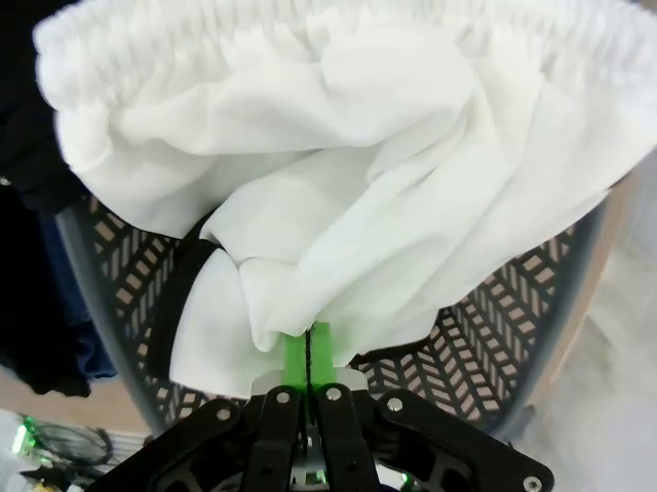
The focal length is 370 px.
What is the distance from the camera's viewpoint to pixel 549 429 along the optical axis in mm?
1463

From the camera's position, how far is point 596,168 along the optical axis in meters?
0.094

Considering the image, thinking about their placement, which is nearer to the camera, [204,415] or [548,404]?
[204,415]

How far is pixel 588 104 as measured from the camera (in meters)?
0.090

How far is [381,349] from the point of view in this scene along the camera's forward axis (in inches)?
10.45

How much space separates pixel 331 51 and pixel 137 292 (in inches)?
5.40

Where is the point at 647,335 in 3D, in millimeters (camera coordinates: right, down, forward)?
(1187, 301, 998)

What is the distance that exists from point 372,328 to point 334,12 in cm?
10.4

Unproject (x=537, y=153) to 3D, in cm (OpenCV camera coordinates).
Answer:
(6.6, -3.2, 10.2)

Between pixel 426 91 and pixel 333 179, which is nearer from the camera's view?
pixel 426 91

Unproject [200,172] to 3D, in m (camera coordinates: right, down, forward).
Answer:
(-0.047, -0.030, 0.130)

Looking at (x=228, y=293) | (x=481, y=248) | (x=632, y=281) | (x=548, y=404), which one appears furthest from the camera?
(x=548, y=404)

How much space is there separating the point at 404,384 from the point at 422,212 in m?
0.187

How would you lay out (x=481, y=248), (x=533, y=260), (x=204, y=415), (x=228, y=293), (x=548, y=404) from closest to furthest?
(x=204, y=415)
(x=481, y=248)
(x=228, y=293)
(x=533, y=260)
(x=548, y=404)

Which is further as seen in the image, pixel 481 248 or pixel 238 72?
pixel 481 248

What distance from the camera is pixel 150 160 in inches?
4.39

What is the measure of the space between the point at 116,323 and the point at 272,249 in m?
0.080

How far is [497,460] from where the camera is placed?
2.90 inches

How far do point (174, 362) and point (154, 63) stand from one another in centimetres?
11.3

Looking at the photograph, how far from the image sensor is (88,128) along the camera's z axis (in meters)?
0.091

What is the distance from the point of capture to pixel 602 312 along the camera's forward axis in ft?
4.099

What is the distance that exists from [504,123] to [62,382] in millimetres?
334

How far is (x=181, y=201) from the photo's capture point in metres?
0.139
